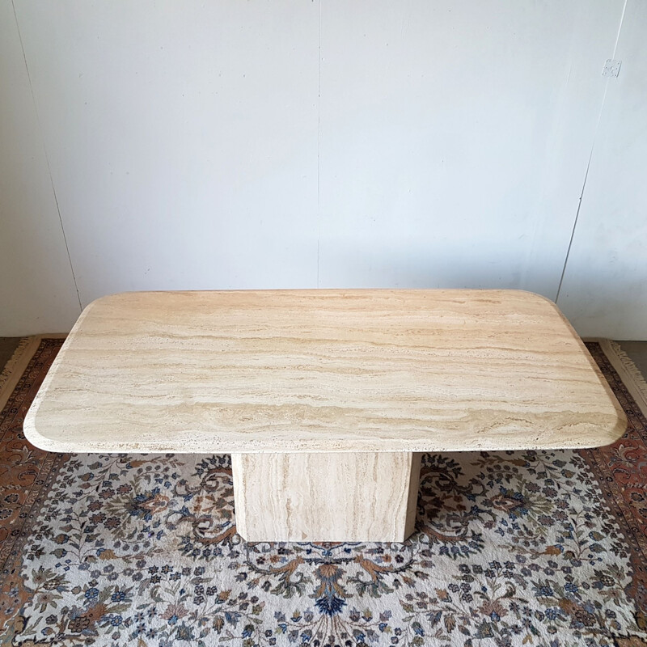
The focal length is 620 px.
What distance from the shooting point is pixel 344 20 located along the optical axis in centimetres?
190

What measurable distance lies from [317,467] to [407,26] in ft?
4.41

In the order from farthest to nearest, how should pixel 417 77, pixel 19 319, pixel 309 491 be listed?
pixel 19 319, pixel 417 77, pixel 309 491

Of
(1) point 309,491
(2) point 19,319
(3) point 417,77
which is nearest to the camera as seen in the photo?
(1) point 309,491

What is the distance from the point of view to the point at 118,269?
93.5 inches

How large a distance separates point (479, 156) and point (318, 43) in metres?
0.66

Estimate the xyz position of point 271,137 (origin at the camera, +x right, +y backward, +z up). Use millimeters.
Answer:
(-176, -2096, 627)

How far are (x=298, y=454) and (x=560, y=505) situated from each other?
86cm

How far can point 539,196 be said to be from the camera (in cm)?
222

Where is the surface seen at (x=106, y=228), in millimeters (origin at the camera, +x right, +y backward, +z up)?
(-795, -2281, 348)

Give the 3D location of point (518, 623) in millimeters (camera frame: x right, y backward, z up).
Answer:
(486, -1550, -748)

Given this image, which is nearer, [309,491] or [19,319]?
[309,491]

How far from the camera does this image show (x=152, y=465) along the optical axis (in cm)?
201

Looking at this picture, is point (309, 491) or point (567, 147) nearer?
point (309, 491)

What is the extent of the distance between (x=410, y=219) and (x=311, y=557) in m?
1.21

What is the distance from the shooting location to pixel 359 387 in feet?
4.86

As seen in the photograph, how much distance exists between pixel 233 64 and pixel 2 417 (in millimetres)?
1428

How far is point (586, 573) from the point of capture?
167cm

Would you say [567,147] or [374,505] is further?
[567,147]

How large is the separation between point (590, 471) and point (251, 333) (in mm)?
1180

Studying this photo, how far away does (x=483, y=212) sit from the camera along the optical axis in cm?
225

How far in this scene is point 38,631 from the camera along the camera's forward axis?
1.52 metres

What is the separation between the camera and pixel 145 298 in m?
1.83
